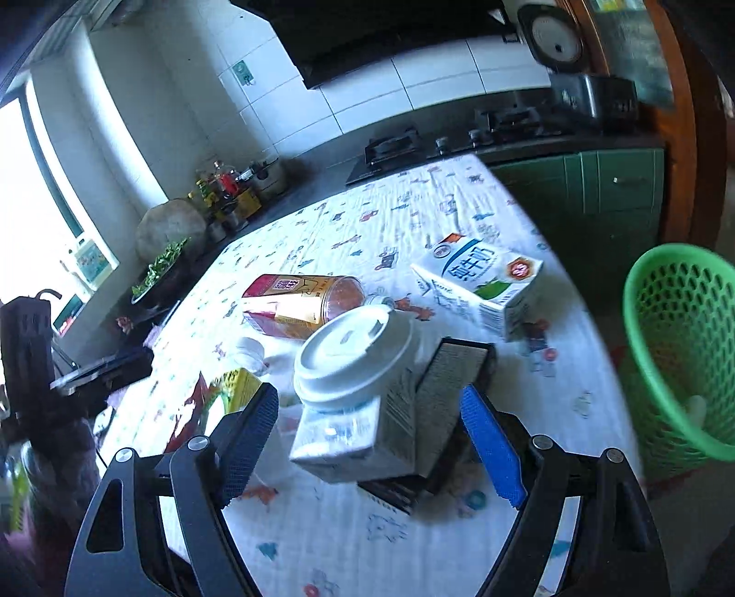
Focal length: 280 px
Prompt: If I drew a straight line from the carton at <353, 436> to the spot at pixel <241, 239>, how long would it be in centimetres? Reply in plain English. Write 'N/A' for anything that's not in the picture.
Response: It's about 82.7cm.

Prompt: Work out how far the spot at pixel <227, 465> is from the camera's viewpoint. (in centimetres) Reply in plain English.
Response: 6.7cm or so.

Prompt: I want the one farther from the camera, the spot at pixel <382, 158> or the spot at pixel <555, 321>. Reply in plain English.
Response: The spot at pixel <382, 158>, I'd say.

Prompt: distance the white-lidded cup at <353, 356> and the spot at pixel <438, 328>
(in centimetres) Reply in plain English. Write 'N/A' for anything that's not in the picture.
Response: About 11.7cm, straight-line.

